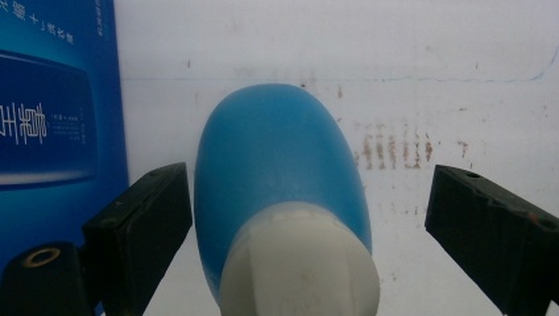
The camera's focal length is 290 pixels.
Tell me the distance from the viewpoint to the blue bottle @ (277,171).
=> 7.5 cm
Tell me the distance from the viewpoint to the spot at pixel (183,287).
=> 24.8 cm
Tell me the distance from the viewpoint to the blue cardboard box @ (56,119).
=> 15.0 cm
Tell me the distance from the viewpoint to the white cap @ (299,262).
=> 5.3 cm
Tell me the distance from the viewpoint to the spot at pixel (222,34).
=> 23.0 cm
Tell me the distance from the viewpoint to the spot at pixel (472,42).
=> 24.7 cm
